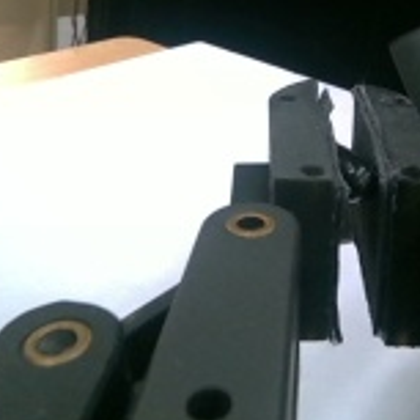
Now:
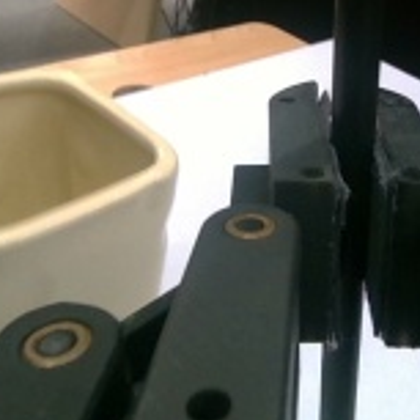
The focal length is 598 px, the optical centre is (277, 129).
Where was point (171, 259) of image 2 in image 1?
[3, 229]
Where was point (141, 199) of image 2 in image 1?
out of view
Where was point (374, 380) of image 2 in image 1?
hidden
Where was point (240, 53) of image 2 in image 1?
[103, 62]
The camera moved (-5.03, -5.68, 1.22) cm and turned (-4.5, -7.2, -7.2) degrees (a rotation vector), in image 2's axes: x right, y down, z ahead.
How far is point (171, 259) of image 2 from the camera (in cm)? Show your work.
Same point in image 1: (3, 229)
Lens distortion: small
Without the rotation = (3, 229) rotated by (4.5, 7.2, 7.2) degrees = (84, 149)
Shift in y = 149 − 259 = -110 px
Pixels from centre = 149 − 129 = 20 px
Depth = (focal length × move down − pixels from centre × move ahead) ÷ shift = (598 × (-5.68) − 20 × 1.22) ÷ (-110) = (-3396.64 − 24.4) ÷ (-110) = -3421.04 ÷ (-110) = 31.1 cm
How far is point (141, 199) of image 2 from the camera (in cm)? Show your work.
Same point in image 1: out of view, so can't triangulate
Estimated depth ≈ 18.4 cm
